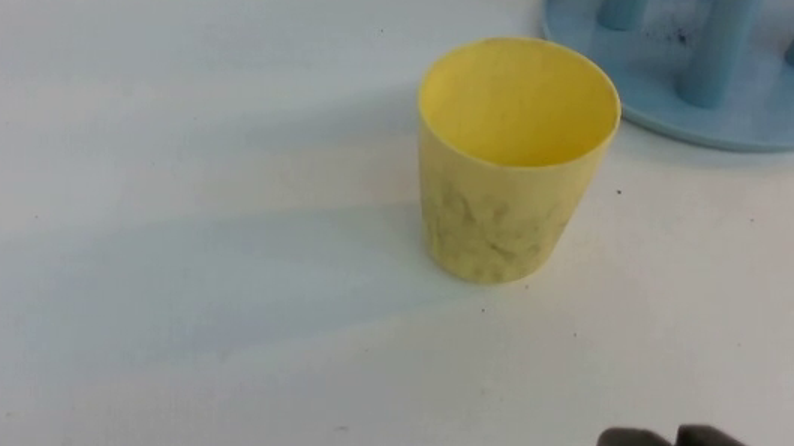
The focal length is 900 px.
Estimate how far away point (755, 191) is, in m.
0.446
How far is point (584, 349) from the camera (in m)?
0.388
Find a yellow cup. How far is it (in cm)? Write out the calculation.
Position in the image: (518, 111)
Edge pixels: (438, 263), (552, 42)
Apparent size = √((552 − 438)² + (263 − 42)²) = 249 px
Actual size ≈ 10.5 cm
Distance = focal length × actual size ÷ apparent size = 900 × 10.5 ÷ 249 = 38.0 cm
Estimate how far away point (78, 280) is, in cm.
41.7
